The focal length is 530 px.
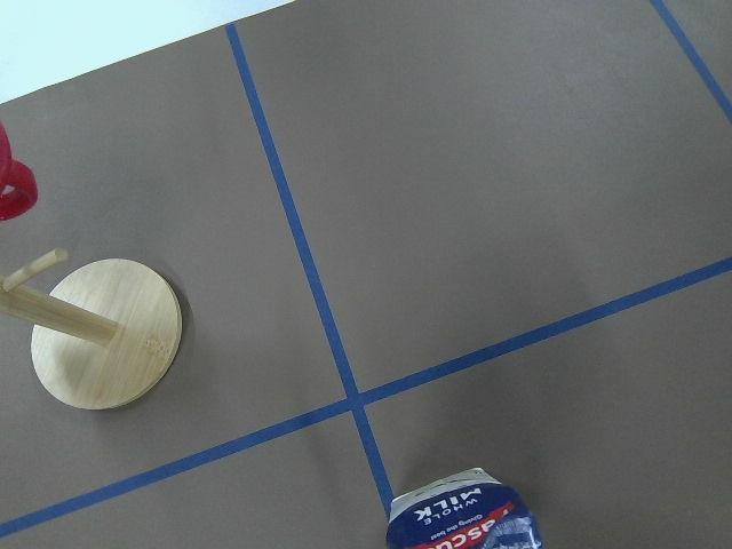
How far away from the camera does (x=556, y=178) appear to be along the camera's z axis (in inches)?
18.74

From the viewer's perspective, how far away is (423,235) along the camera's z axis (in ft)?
1.545

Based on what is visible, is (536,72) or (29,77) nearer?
(536,72)

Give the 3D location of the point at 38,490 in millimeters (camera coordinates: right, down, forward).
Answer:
(-270, 175, 435)

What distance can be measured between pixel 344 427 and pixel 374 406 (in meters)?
0.029

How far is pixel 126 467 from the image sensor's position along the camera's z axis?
1.425ft

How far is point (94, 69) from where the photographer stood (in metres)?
0.552

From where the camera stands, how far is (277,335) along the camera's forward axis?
1.495ft

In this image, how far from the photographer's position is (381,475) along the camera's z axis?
1.368ft

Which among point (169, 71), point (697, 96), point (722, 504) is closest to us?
point (722, 504)

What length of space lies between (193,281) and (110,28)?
31.1 cm

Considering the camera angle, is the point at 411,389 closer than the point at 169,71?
Yes

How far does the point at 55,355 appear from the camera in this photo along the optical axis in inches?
17.96

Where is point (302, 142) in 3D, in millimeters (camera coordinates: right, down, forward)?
(-61, -129, 507)

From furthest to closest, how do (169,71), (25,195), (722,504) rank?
(169,71) > (722,504) > (25,195)

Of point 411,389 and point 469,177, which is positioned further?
point 469,177

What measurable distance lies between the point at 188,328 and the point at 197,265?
58 millimetres

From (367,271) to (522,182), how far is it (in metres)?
0.161

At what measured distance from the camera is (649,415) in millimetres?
413

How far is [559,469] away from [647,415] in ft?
0.267

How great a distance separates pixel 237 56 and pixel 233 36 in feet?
0.086

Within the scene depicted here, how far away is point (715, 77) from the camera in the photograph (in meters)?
0.492

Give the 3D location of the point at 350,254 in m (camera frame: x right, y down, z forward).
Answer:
(-0.014, -0.020, 0.471)
